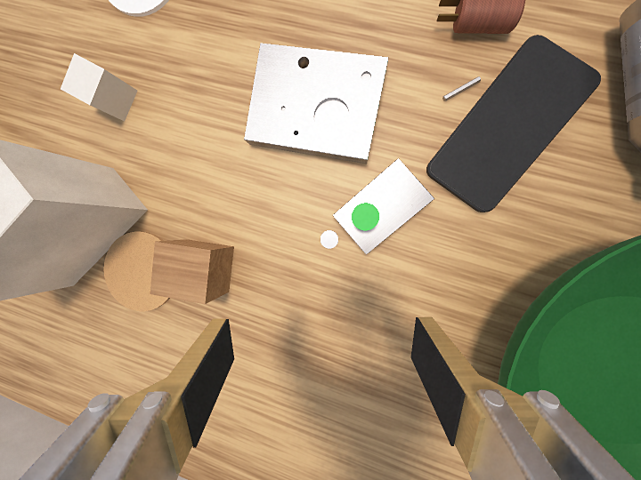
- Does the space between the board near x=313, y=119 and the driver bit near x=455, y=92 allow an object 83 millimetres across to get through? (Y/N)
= N.
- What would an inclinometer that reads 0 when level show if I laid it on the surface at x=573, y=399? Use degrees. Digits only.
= 0
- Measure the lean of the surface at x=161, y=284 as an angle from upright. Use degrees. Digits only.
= 90
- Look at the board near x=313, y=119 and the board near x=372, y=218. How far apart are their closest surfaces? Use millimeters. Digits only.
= 16
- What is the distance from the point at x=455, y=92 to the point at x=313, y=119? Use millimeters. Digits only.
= 128
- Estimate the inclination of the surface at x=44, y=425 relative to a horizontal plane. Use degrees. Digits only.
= 90
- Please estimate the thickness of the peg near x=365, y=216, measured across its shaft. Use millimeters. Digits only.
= 25
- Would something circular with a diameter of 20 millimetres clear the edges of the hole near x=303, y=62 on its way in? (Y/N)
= N.
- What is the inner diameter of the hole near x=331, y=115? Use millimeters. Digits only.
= 33
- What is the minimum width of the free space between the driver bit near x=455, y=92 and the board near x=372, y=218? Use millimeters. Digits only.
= 66
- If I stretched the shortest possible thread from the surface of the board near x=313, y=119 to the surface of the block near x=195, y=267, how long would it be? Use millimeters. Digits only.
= 106
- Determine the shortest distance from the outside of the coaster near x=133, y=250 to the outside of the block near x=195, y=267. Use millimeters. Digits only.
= 5
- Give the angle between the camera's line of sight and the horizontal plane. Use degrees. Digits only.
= 82
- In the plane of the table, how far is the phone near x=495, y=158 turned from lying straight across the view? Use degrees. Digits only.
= 53
